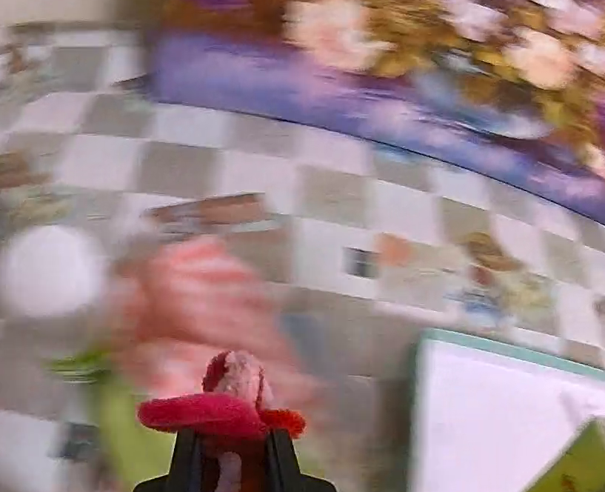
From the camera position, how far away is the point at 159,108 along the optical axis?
407mm

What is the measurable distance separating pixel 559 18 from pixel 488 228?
0.23m

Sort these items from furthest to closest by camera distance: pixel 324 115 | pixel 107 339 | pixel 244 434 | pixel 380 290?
pixel 324 115 > pixel 380 290 > pixel 107 339 > pixel 244 434

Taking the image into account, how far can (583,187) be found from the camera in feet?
1.55

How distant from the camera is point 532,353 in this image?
1.081 ft

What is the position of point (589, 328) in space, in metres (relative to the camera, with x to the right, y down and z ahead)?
(0.302, 0.069, 0.399)

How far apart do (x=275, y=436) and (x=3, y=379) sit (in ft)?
0.77

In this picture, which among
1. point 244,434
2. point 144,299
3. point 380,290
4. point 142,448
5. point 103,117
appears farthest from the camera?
point 103,117

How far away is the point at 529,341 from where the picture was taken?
36.6 cm

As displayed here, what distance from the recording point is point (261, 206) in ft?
1.20

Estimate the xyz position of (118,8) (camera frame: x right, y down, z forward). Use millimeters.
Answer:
(-191, -280, 438)

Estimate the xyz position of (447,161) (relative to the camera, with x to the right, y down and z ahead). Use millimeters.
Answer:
(154, -93, 460)

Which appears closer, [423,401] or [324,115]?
[423,401]

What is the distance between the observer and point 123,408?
0.21 meters

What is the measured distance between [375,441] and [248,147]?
266mm

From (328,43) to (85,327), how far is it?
31.7 cm

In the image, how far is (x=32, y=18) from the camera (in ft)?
1.39

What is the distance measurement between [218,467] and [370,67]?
0.38m

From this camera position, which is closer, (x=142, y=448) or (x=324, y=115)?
(x=142, y=448)

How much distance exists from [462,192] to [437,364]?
19.5 cm

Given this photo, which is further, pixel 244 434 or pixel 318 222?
pixel 318 222

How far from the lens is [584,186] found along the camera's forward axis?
1.551 ft

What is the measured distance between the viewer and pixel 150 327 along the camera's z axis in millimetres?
257
